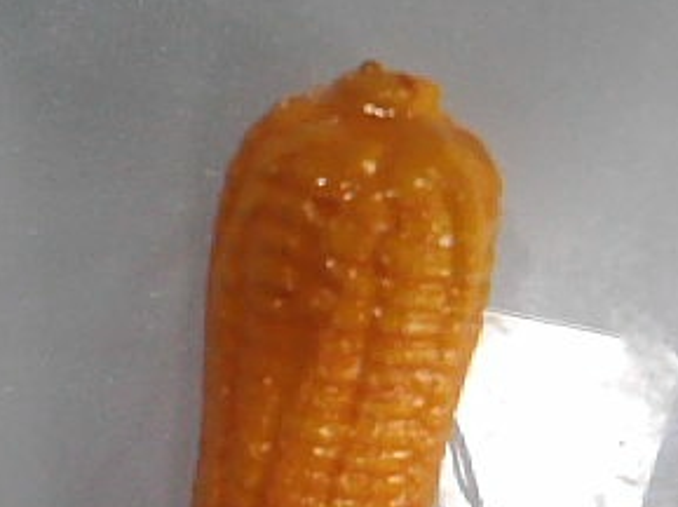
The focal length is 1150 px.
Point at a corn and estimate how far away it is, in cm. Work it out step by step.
Pixel: (339, 447)
Edge pixels: (203, 423), (440, 471)
Size in the image = sqrt((440 - 203)^2 + (471 - 423)^2) = 242 px
Actual size ≈ 3.7 cm
Distance from the camera = focal length * actual size / size in the image = 1150 * 3.7 / 242 = 17.6 cm
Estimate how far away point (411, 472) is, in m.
0.175
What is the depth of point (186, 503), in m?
0.223
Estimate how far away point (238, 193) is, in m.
0.171
